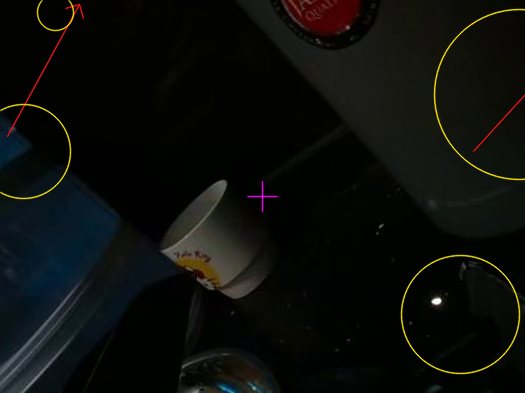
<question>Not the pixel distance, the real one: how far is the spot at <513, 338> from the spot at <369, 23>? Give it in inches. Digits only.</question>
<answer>5.4</answer>
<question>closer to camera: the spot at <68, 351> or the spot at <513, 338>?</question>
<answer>spot at <513, 338></answer>
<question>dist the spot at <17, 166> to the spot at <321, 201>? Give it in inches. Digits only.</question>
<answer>10.5</answer>
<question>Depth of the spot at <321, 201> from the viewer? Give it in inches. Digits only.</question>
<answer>16.9</answer>
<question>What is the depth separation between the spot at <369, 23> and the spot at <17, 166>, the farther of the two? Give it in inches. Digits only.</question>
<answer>9.2</answer>
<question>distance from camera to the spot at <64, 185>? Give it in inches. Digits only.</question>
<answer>17.2</answer>
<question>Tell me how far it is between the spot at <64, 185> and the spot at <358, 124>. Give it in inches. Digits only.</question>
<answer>12.5</answer>
